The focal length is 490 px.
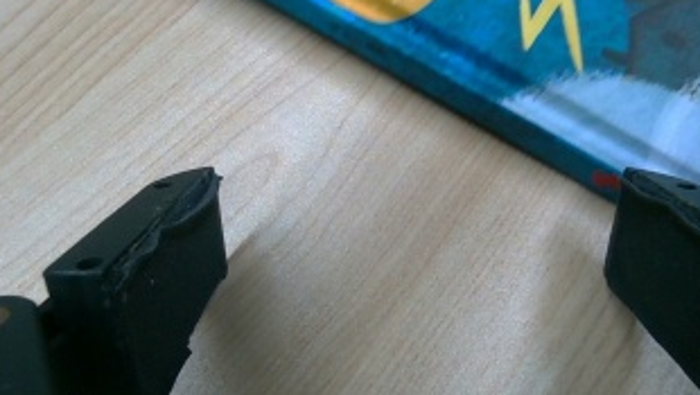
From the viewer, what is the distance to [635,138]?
0.344 ft

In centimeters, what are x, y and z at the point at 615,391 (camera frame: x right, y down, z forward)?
(5.1, 3.7, 9.0)

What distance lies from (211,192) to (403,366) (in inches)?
1.92

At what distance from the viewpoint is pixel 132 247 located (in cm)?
6.9

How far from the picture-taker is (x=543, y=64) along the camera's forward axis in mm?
112

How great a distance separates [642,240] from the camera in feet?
0.266

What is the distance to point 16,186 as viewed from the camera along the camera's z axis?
11.6cm

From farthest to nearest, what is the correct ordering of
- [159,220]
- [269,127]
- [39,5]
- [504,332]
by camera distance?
[39,5] → [269,127] → [504,332] → [159,220]

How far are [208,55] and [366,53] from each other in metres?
0.041

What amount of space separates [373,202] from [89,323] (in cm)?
6.2

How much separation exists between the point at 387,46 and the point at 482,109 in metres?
0.028

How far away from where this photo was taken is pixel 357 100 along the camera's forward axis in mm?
121

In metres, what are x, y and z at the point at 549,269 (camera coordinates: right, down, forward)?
(0.042, 0.015, 0.101)

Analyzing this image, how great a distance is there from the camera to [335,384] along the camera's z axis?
0.093m

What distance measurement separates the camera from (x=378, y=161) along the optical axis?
114mm

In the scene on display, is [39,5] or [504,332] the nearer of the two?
[504,332]

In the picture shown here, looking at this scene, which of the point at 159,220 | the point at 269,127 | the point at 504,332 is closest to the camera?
the point at 159,220

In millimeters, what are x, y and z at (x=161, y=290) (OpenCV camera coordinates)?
(-27, 14, 73)

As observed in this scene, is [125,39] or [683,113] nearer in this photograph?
[683,113]

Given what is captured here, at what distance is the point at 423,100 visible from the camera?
12.0 centimetres

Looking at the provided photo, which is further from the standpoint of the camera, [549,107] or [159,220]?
[549,107]

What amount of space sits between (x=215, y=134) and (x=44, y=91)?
0.152 feet

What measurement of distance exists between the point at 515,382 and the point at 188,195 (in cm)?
6.9
